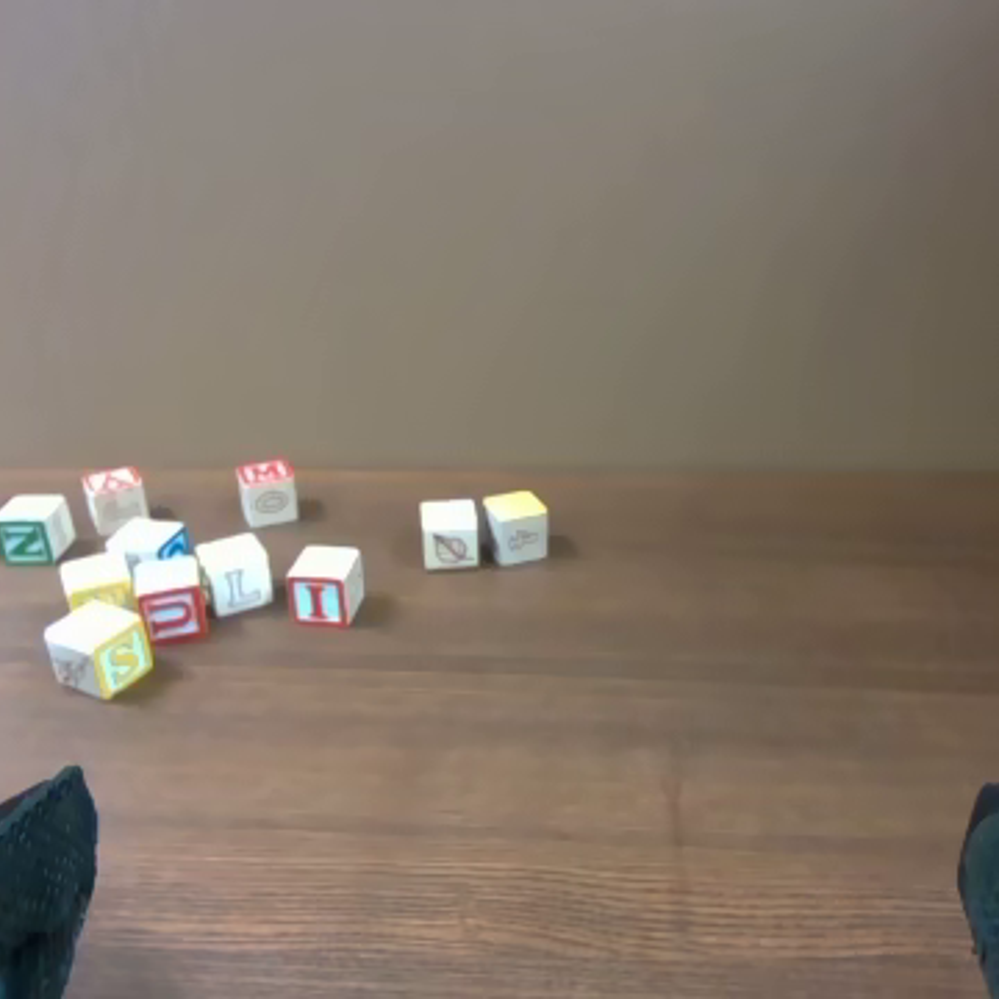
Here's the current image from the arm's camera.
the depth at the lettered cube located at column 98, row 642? 0.393 metres
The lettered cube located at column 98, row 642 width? 0.044 metres
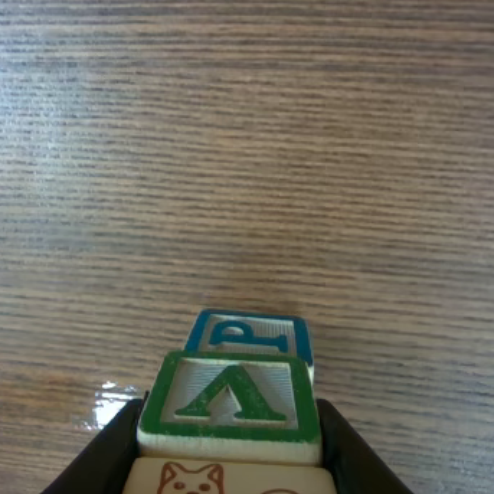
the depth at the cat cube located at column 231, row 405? 0.084 metres
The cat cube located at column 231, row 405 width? 0.030 metres
